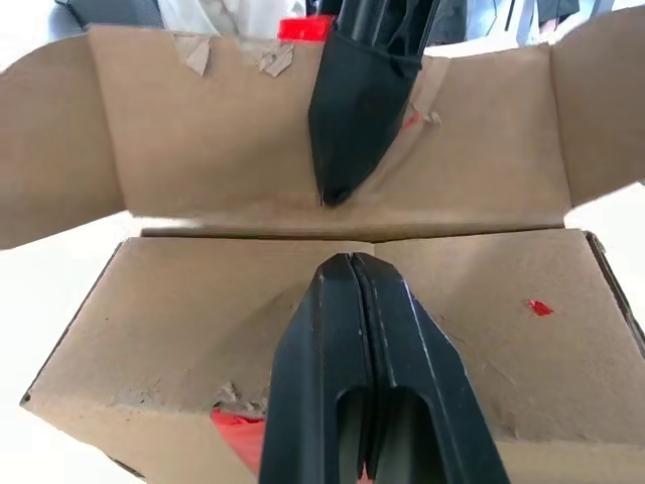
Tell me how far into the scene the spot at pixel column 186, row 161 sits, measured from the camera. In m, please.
0.120 m.
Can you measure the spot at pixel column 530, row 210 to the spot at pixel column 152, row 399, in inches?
4.4 in.
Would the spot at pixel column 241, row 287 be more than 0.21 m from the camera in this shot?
No.
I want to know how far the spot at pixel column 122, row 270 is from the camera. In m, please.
0.111 m.
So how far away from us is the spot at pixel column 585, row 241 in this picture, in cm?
10.3 cm.
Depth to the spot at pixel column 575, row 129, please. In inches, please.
4.4 in.
